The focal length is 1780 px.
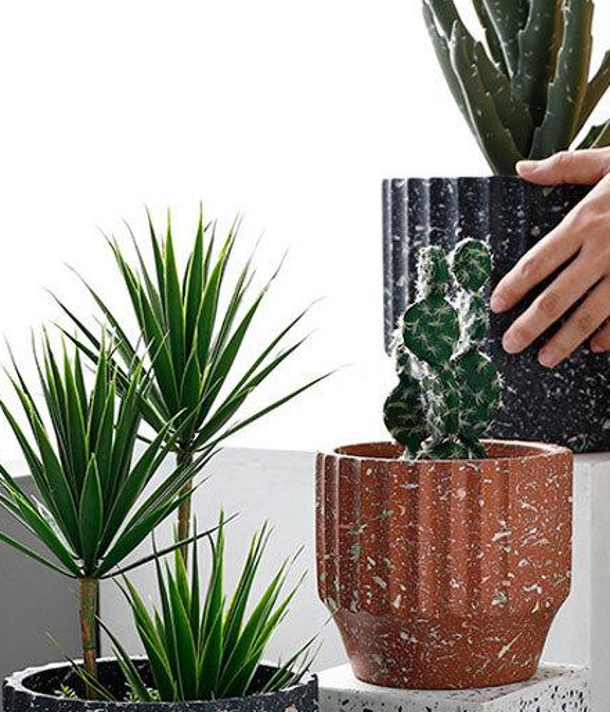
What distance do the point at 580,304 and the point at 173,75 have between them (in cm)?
54

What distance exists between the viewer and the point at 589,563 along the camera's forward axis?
3.90 feet

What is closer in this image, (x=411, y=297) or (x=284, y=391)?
(x=411, y=297)

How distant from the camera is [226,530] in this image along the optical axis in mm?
1330

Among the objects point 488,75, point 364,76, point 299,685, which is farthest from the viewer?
point 364,76

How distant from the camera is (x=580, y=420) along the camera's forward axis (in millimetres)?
1225

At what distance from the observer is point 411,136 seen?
1838 mm

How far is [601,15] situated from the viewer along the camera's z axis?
7.03ft

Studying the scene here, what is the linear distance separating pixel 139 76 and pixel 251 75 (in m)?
0.17

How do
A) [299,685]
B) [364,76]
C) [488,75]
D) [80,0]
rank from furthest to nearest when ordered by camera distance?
[364,76], [80,0], [488,75], [299,685]

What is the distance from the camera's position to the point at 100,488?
80 centimetres

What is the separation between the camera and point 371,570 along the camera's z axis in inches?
35.1

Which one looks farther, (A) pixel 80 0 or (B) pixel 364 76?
(B) pixel 364 76

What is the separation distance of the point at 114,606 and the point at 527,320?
437 mm

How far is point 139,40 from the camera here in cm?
151

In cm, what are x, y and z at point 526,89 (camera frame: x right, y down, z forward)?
(15, -18, 124)

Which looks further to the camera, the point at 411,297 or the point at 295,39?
the point at 295,39

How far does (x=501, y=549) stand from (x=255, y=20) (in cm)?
88

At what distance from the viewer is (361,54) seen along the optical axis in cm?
177

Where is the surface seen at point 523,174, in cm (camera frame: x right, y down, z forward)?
(15, -12, 119)

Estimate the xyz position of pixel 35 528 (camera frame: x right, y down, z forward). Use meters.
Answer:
(-0.12, 0.08, 0.81)

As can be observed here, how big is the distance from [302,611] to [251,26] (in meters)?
0.60

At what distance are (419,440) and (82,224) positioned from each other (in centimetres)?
59
